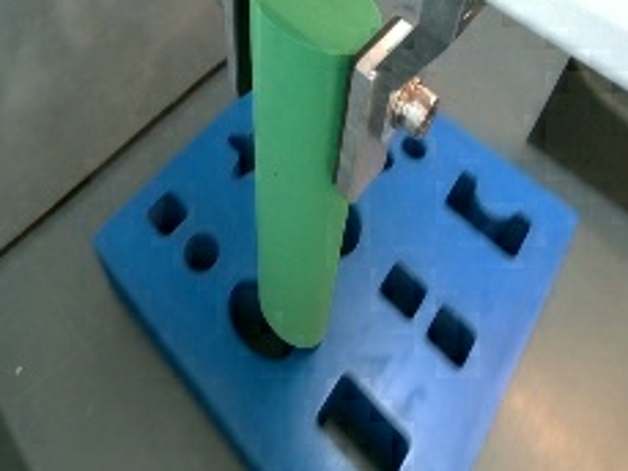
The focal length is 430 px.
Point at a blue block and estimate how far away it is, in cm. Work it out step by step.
Location: (371, 439)
Endpoints: (225, 428), (507, 164)
Apparent span = sqrt((507 - 225)^2 + (428 - 164)^2) = 386 px
True span ≈ 23.1 cm
Depth = focal length * true span / apparent span = 430 * 23.1 / 386 = 25.7 cm
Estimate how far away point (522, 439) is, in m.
0.264
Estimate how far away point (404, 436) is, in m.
0.218
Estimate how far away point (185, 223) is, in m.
0.276
